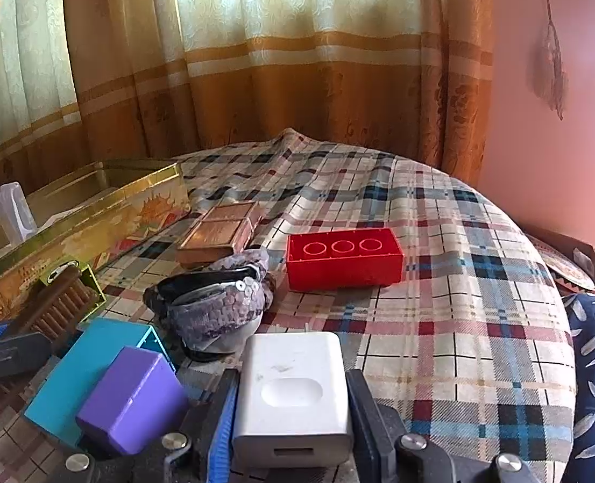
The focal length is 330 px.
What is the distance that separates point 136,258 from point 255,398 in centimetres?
19.4

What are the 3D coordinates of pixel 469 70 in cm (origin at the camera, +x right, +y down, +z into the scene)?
(30.6, -32.2, 48.2)

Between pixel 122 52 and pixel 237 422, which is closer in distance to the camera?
pixel 237 422

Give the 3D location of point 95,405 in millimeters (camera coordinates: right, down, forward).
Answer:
(-66, 51, 83)

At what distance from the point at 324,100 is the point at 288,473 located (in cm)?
65.5

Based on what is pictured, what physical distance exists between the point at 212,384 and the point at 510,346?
13.7cm

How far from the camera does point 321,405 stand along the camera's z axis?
0.091m

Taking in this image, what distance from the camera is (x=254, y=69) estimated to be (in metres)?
0.629

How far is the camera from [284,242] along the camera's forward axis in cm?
23.7

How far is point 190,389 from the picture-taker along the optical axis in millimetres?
131

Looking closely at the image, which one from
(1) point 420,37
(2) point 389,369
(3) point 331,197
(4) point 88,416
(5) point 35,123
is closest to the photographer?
(4) point 88,416

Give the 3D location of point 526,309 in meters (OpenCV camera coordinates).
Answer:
(0.120, 0.031, 0.140)

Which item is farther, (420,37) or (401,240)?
(420,37)

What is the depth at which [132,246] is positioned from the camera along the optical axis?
0.257m

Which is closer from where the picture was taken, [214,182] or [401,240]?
[401,240]

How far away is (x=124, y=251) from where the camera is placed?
0.818ft

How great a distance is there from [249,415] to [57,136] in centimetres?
115.8

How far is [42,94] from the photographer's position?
0.786 metres

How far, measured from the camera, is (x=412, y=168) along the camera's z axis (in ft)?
1.088

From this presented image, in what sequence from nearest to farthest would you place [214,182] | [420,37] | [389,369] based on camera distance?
[389,369] → [214,182] → [420,37]

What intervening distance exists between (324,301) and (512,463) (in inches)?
5.08

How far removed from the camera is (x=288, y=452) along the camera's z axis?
0.275 feet

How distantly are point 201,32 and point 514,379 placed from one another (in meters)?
0.788
